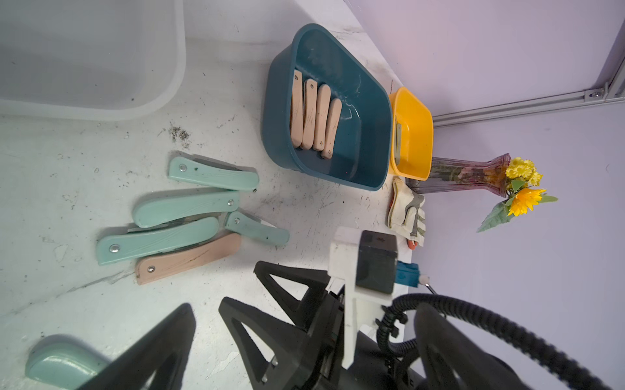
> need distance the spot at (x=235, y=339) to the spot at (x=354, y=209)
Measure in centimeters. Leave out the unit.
31.8
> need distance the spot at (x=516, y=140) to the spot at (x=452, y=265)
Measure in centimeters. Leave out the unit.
38.5
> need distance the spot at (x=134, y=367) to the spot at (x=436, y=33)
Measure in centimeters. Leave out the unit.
61.2
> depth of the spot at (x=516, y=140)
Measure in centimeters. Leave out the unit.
62.3
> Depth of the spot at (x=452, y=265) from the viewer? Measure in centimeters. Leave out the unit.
68.7
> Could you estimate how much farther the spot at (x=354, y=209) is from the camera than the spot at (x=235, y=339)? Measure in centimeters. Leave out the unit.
26.4
